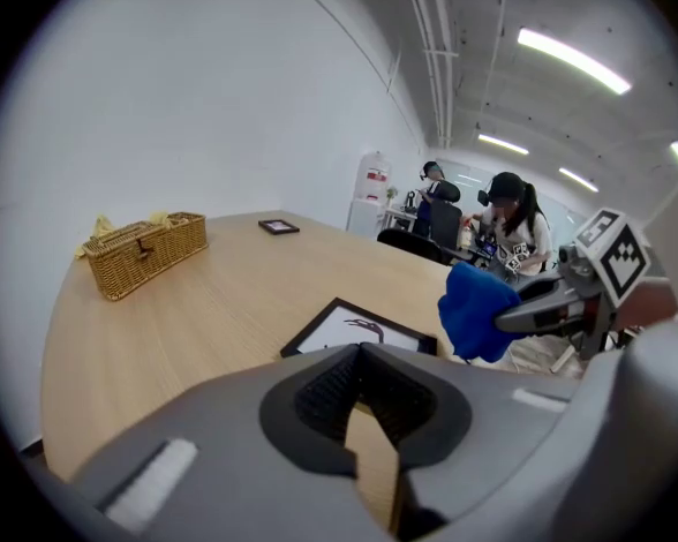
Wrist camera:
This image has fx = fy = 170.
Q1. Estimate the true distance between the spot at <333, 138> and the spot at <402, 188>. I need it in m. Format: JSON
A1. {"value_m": 2.384}

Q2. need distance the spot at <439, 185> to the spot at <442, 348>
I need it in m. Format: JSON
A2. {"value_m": 1.533}

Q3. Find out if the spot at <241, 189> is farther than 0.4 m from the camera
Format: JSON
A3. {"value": true}

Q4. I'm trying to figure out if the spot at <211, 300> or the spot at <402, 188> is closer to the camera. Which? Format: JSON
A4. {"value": "spot at <211, 300>"}

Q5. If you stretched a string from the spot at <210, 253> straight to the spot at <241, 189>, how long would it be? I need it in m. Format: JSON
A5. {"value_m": 0.491}

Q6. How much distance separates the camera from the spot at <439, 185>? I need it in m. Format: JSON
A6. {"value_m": 1.284}

